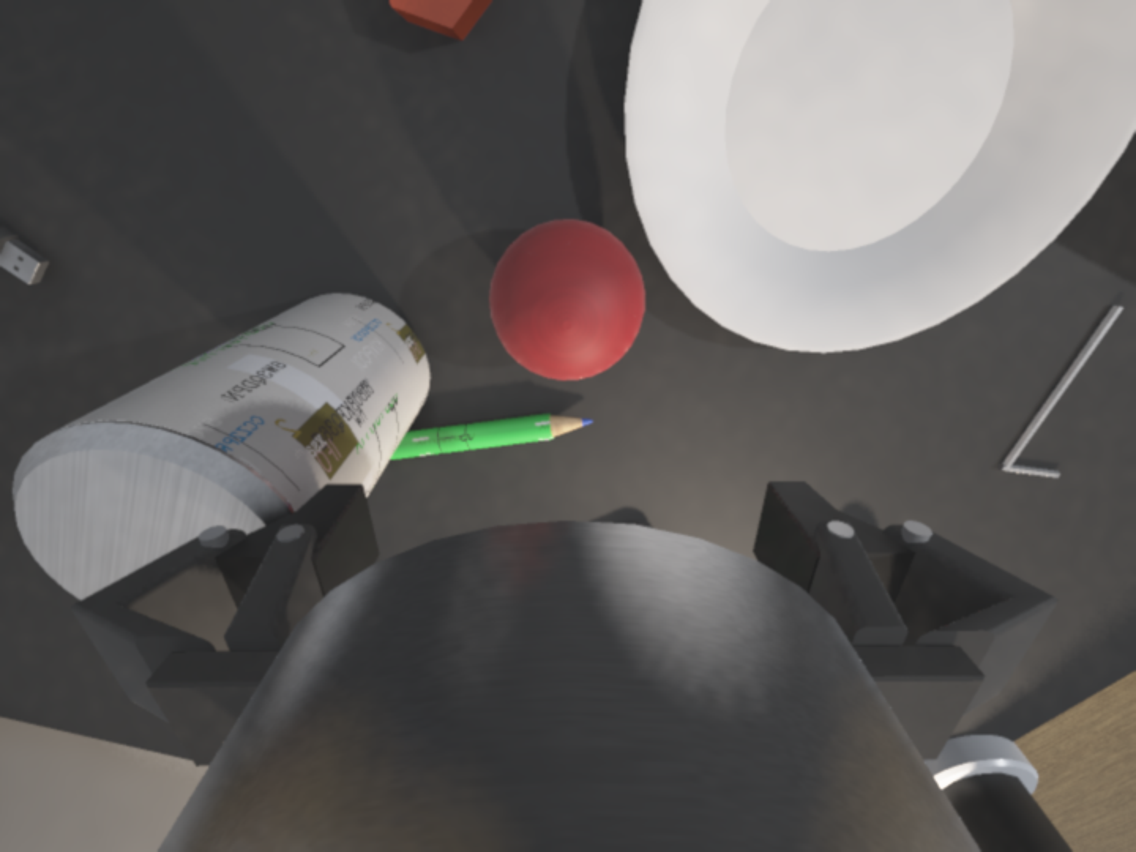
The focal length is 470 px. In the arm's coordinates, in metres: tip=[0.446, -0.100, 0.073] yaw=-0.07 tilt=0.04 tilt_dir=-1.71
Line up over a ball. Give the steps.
Ball: pixel (567, 298)
Spot straight below the gripper: (565, 359)
Error right in the picture ≈ 0.000 m
Error up in the picture ≈ 0.041 m
Picture right, in the arm's axes = (cos(yaw), sin(yaw)) = (cos(-0.07), sin(-0.07)) = (0.998, -0.070)
Picture up, in the arm's axes = (-sin(yaw), cos(yaw)) = (0.070, 0.998)
Move = error right · picture right + error up · picture up = 0.000 · (0.998, -0.070) + 0.041 · (0.070, 0.998) = (0.003, 0.041) m
Target = tip + move = (0.446, -0.100) + (0.003, 0.041) = (0.449, -0.059) m
Distance to move = √(0.003² + 0.041²) = 0.041 m
Already lined up (within 0.02 m)? 0.041 ≥ 0.02, so no
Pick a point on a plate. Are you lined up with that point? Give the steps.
Plate: pixel (868, 152)
Spot straight below the gripper: (565, 359)
Error right in the picture ≈ 0.112 m
Error up in the picture ≈ 0.082 m
Picture right, in the arm's axes = (cos(yaw), sin(yaw)) = (cos(-0.07), sin(-0.07)) = (0.998, -0.070)
Picture up, in the arm's axes = (-sin(yaw), cos(yaw)) = (0.070, 0.998)
Move = error right · picture right + error up · picture up = 0.112 · (0.998, -0.070) + 0.082 · (0.070, 0.998) = (0.118, 0.074) m
Target = tip + move = (0.446, -0.100) + (0.118, 0.074) = (0.564, -0.026) m
Distance to move = √(0.118² + 0.074²) = 0.139 m
Lined up (within 0.02 m)? 0.139 ≥ 0.02, so no
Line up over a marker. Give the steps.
Marker: pixel (485, 434)
Spot straight below the gripper: (565, 359)
Error right in the picture ≈ -0.038 m
Error up in the picture ≈ -0.033 m
Picture right, in the arm's axes = (cos(yaw), sin(yaw)) = (cos(-0.07), sin(-0.07)) = (0.998, -0.070)
Picture up, in the arm's axes = (-sin(yaw), cos(yaw)) = (0.070, 0.998)
Move = error right · picture right + error up · picture up = -0.038 · (0.998, -0.070) + (-0.033) · (0.070, 0.998) = (-0.040, -0.030) m
Target = tip + move = (0.446, -0.100) + (-0.040, -0.030) = (0.406, -0.130) m
Distance to move = √((-0.040)² + (-0.030)²) = 0.050 m
Already lined up (within 0.02 m)? 0.050 ≥ 0.02, so no
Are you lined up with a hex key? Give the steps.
Hex key: pixel (1056, 396)
Spot straight below the gripper: (565, 359)
Error right in the picture ≈ 0.231 m
Error up in the picture ≈ -0.018 m
Picture right, in the arm's axes = (cos(yaw), sin(yaw)) = (cos(-0.07), sin(-0.07)) = (0.998, -0.070)
Picture up, in the arm's axes = (-sin(yaw), cos(yaw)) = (0.070, 0.998)
Move = error right · picture right + error up · picture up = 0.231 · (0.998, -0.070) + (-0.018) · (0.070, 0.998) = (0.229, -0.034) m
Target = tip + move = (0.446, -0.100) + (0.229, -0.034) = (0.675, -0.134) m
Distance to move = √(0.229² + (-0.034)²) = 0.232 m
Lined up (within 0.02 m)? 0.232 ≥ 0.02, so no
